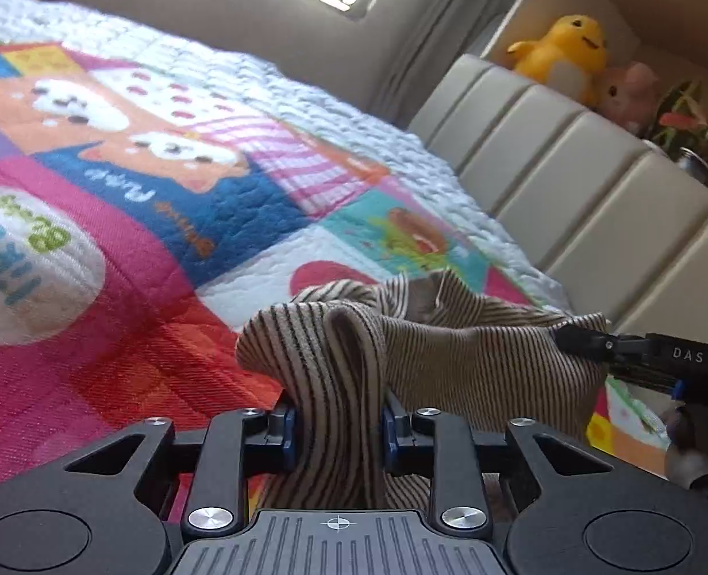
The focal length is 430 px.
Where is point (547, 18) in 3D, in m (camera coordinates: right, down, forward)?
(0.634, -0.864, 1.088)

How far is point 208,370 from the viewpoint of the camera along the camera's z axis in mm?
203

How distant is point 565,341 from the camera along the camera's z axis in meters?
0.238

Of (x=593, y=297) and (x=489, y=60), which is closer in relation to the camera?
(x=593, y=297)

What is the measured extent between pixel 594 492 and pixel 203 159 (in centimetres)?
37.6

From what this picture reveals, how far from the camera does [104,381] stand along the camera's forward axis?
0.553ft

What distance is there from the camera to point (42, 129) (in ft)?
0.955

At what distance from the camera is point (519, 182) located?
85.8cm

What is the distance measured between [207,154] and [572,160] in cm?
69.9

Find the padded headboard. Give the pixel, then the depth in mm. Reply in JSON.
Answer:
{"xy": [593, 186], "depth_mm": 703}

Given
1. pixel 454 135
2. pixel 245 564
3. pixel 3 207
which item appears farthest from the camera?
pixel 454 135

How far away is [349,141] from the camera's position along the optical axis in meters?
0.764

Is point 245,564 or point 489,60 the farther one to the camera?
point 489,60

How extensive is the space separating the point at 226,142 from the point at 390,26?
1748 millimetres

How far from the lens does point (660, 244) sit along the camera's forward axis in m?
0.568

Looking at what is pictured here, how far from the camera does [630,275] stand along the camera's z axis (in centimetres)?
60.5

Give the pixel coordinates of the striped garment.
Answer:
(479, 363)

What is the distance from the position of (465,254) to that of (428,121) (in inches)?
30.47

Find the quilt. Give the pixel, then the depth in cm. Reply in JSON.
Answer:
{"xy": [47, 278], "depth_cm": 17.0}

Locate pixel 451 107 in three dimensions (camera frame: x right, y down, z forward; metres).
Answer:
(0.280, -0.507, 1.120)
